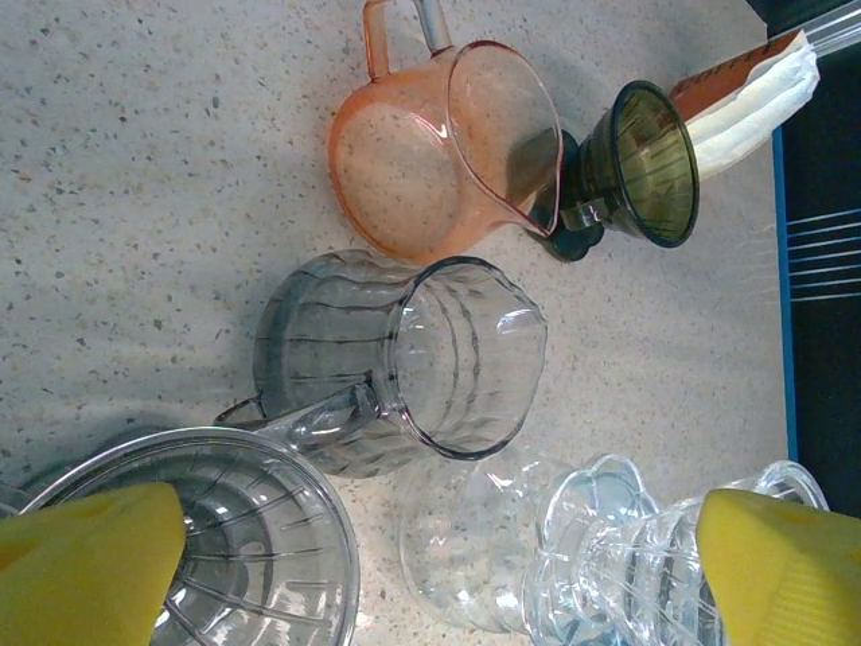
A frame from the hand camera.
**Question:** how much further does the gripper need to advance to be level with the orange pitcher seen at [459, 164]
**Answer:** 0.160m

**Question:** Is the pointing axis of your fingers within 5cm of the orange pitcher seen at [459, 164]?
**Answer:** Yes

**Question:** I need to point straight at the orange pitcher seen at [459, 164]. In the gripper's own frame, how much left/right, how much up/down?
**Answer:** 0.008m right, 0.031m up

